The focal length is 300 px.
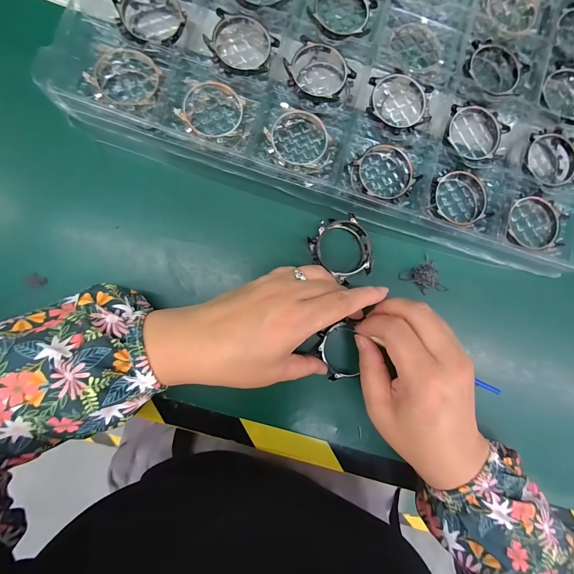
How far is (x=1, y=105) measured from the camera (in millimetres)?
419

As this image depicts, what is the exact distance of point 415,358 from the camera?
7.44 inches

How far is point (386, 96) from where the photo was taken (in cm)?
25.1

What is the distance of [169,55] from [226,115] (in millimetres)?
61

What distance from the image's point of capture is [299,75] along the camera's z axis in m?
0.243

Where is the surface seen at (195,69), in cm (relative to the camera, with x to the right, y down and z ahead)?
(-7.4, -17.4, 23.5)

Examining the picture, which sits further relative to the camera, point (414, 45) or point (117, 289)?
point (414, 45)

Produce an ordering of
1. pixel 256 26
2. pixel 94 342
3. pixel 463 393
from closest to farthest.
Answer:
pixel 94 342
pixel 463 393
pixel 256 26

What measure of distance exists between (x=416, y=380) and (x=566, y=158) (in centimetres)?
25.1

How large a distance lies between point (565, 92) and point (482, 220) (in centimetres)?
14.6

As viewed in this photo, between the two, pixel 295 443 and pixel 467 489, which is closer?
pixel 467 489

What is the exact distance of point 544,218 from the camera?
261 millimetres

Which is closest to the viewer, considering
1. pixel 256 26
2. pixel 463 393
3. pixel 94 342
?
pixel 94 342

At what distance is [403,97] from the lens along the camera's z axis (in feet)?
0.824

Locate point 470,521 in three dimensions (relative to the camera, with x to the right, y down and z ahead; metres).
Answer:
(0.122, 0.156, 0.201)

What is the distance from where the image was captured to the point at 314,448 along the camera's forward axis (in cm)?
25.3

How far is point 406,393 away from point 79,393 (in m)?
0.195

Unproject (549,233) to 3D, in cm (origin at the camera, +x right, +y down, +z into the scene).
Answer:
(22.8, -4.6, 25.7)

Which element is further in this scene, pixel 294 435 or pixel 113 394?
pixel 294 435

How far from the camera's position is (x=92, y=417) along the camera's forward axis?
178 millimetres

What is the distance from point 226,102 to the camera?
0.239m

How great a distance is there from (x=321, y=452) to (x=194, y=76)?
325 millimetres
